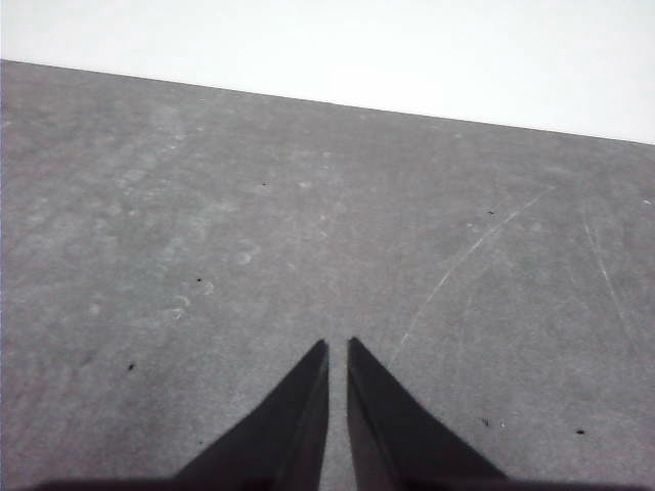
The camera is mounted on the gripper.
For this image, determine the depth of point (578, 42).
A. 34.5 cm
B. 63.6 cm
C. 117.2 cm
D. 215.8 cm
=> B.
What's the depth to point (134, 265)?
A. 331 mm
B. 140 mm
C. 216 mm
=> A.
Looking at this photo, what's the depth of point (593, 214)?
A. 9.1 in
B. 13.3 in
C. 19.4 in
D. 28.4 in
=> C.
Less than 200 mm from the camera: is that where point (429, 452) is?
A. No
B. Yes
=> B.
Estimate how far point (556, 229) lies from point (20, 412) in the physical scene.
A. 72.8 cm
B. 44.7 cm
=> B.
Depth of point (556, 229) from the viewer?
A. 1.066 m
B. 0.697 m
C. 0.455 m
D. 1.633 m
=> C.
